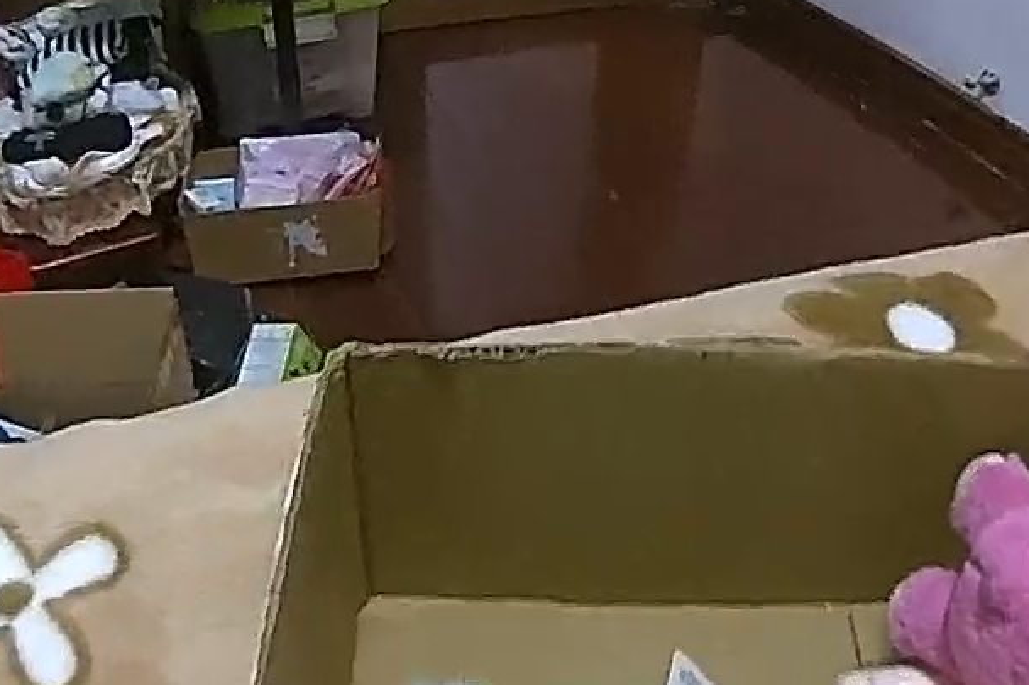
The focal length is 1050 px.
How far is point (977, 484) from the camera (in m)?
0.249
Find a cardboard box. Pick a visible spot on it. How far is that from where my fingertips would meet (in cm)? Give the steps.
Where the fingertips would meet: pixel (396, 683), depth: about 13.1 cm
Cardboard box: pixel (322, 234), depth: about 123.3 cm
Forward = object depth - fingertip depth = 123.3 - 13.1 = 110.2 cm
Right of the fingertips: about -9.0 cm
Down from the fingertips: about -24.5 cm
Straight-line distance = sqrt(forward^2 + right^2 + down^2) = sqrt(110.2^2 + (-9.0)^2 + (-24.5)^2) = 113.2 cm
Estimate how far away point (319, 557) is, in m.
0.261
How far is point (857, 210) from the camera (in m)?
1.478
